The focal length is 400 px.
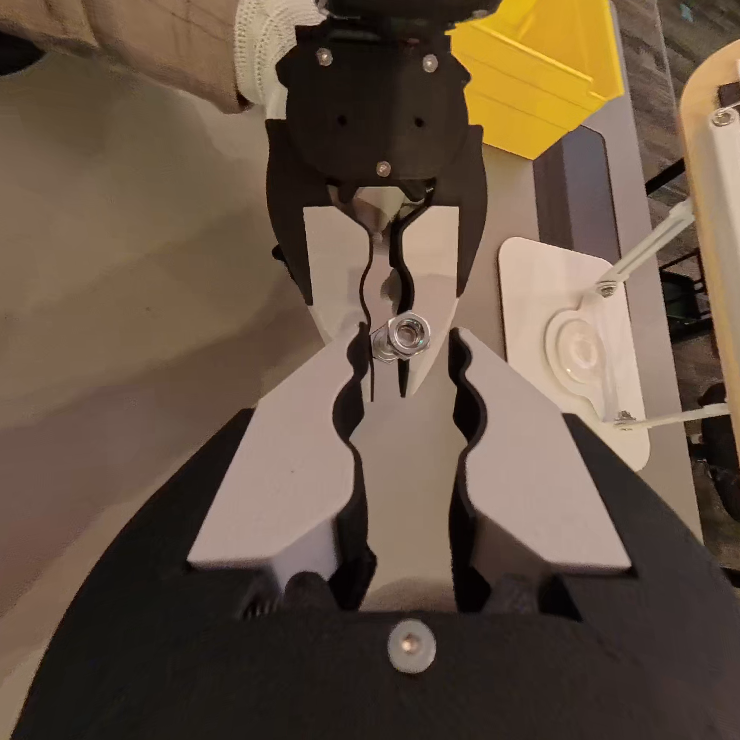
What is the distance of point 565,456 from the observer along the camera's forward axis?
78mm

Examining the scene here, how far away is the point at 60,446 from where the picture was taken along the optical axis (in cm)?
24.0

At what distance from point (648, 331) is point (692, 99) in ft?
0.788

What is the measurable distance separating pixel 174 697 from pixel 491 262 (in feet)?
1.236

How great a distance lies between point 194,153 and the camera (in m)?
0.303

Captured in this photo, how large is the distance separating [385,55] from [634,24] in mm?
3905

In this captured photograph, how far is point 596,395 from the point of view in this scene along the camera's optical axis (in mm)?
364

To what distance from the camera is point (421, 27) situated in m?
0.101

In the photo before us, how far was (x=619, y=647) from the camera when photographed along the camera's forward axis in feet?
0.154

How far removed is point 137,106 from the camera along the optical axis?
0.297 m

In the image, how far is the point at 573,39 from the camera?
1.244 ft

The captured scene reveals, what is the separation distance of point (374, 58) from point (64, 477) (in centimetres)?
25.7

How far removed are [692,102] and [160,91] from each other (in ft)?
1.219

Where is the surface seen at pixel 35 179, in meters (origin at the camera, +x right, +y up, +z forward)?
(-0.200, 0.116, 0.267)

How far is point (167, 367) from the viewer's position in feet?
0.869

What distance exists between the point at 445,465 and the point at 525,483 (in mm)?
241

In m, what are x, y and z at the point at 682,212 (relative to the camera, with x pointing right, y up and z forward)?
(0.227, 0.113, 0.266)

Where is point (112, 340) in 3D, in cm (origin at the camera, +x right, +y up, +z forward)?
(-15.2, 1.8, 26.0)
